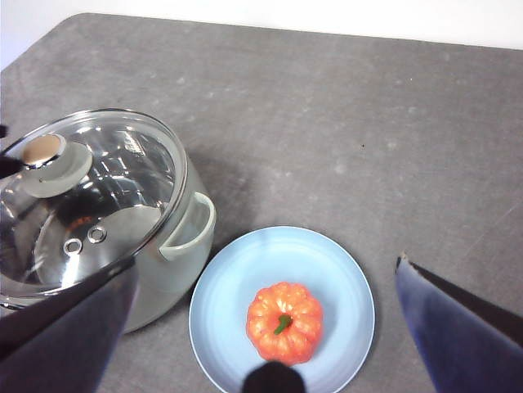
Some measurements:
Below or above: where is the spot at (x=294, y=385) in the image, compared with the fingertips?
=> The spot at (x=294, y=385) appears below the fingertips in the image.
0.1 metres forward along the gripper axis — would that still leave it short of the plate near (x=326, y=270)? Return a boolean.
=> True
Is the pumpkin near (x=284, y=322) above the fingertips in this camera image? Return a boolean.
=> False.
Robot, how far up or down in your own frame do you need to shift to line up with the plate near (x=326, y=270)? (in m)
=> You need 0.168 metres down.
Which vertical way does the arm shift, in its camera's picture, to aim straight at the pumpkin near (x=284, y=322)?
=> Head down to aim at the pumpkin near (x=284, y=322).
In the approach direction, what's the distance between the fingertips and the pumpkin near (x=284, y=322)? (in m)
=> 0.169 metres from the fingertips.
